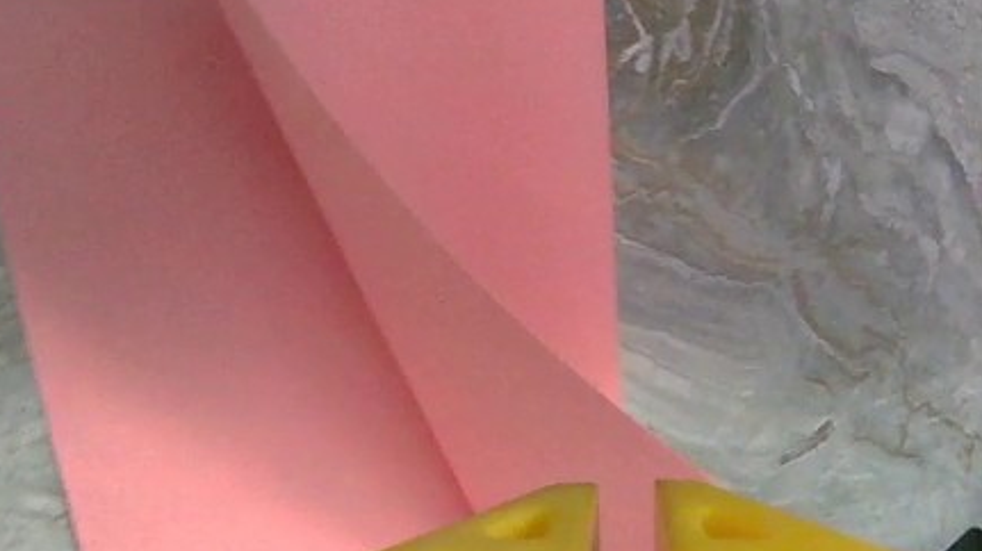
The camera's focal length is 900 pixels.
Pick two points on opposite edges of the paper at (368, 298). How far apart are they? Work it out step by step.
Real size ≈ 9.9 cm
Endpoints: (35, 362), (610, 253)
Size in pixels = √((610 - 35)² + (362 - 253)²) = 585 px
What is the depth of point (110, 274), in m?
0.119
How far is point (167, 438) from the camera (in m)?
0.126
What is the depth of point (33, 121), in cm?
11.1
